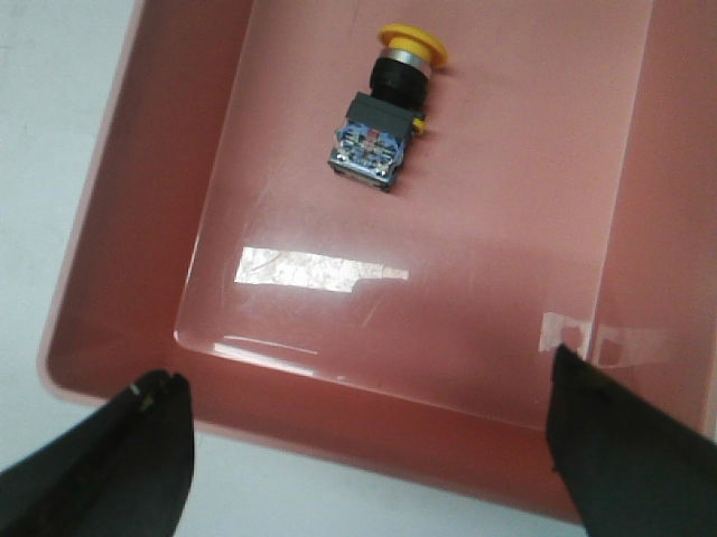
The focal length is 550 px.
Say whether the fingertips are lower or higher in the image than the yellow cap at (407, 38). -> Lower.
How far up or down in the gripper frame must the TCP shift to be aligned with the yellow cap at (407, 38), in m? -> Up 0.075 m.
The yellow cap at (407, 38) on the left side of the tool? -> No.
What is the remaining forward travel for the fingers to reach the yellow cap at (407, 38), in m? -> 0.205 m.
